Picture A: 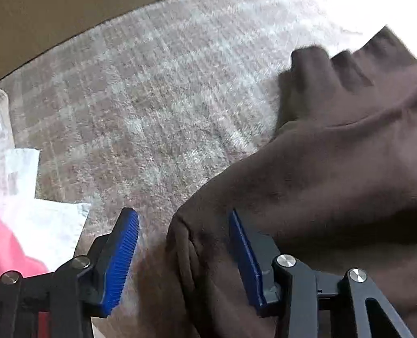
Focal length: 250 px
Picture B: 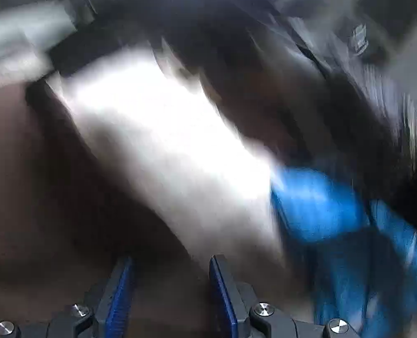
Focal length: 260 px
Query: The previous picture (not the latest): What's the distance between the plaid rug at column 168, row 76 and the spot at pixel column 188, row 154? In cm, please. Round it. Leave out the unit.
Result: 8
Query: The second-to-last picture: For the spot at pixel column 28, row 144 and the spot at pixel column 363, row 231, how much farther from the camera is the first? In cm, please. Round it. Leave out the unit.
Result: 4
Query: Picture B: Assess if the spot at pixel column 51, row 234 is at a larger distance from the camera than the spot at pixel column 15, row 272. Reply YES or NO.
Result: YES
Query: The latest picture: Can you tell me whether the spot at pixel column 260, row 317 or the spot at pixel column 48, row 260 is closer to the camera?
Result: spot at pixel column 260, row 317
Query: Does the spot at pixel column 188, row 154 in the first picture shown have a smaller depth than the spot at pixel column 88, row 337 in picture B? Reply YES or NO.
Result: NO
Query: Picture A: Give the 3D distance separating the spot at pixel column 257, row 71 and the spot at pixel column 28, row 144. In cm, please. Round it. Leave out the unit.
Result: 24
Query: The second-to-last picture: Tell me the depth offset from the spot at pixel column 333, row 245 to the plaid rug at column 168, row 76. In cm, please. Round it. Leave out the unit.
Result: 6
